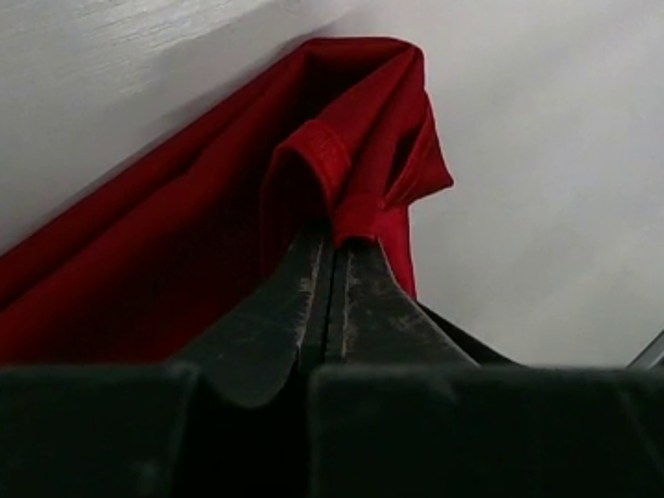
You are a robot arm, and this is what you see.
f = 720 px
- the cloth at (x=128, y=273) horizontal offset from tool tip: 0.04 m left.
